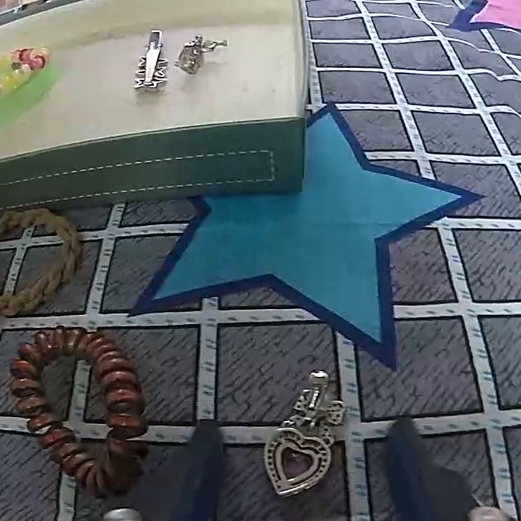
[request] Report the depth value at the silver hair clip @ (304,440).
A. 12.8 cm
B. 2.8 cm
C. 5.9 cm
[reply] A. 12.8 cm
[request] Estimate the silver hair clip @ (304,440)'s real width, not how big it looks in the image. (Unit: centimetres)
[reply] 1.6 cm
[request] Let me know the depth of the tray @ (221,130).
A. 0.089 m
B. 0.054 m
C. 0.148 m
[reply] C. 0.148 m
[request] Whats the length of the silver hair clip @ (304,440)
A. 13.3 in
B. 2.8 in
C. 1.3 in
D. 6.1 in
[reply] C. 1.3 in
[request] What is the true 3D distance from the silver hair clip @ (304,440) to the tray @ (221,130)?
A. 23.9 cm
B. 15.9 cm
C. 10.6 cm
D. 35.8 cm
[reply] C. 10.6 cm
